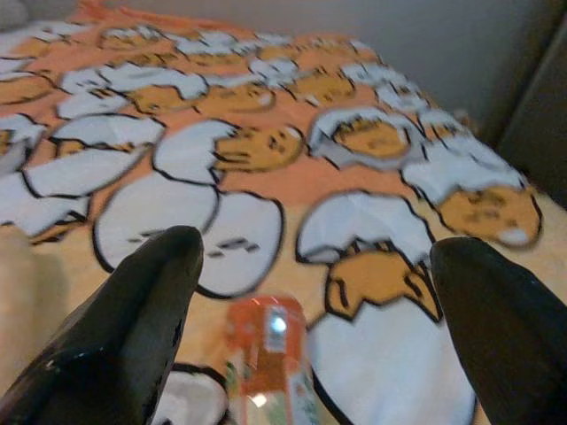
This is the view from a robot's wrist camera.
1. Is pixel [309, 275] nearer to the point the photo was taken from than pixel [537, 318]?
no
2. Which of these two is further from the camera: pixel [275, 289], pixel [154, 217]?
pixel [154, 217]
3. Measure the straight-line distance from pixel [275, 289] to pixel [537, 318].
roughly 24 centimeters
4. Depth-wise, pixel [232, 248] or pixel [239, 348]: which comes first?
pixel [239, 348]
